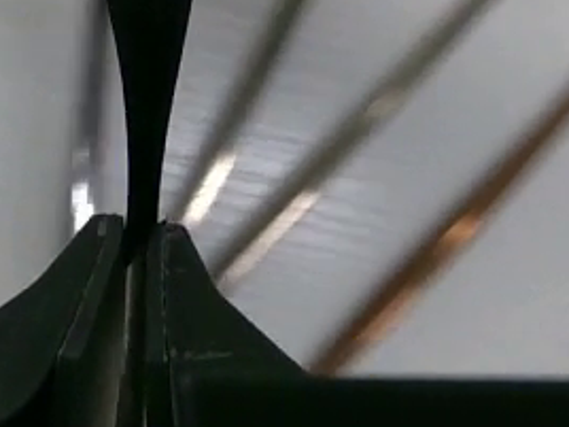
Give me the range from the camera to the surface at x=349, y=253.
A. 24.7 centimeters
B. 37.1 centimeters
A
whether the surface at x=476, y=47 is farther from the viewer than the surface at x=463, y=262
A. Yes
B. No
B
Can you tell if the surface at x=88, y=145 is more than 40 centimeters away from the camera?
A. No
B. Yes
A
